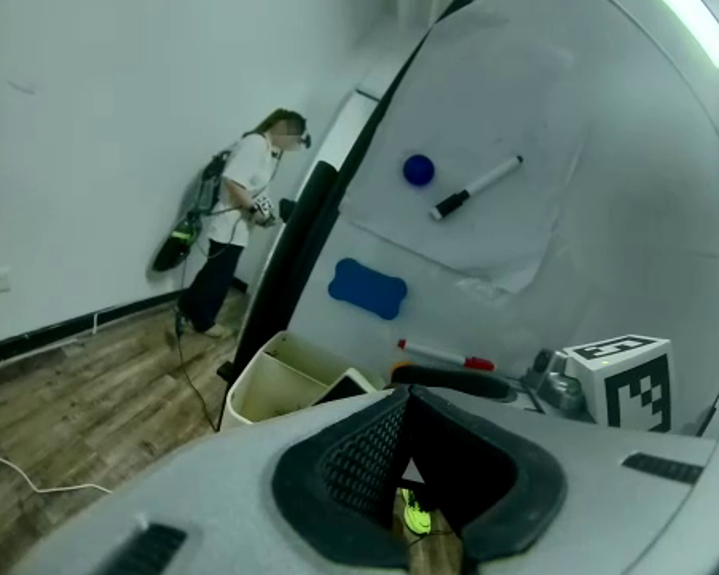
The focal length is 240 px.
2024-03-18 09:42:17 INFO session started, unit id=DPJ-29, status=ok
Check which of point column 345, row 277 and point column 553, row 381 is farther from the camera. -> point column 345, row 277
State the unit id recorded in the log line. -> The unit id in the log line is DPJ-29.
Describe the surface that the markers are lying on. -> The markers are on a smooth, pale grey-white tabletop, one of them on a clear sheet.
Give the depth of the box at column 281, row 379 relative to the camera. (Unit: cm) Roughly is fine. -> 21
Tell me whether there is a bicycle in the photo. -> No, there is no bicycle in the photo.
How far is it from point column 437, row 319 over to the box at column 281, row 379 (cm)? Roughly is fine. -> 16
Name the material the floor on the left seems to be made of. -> Wood or wood-look planks
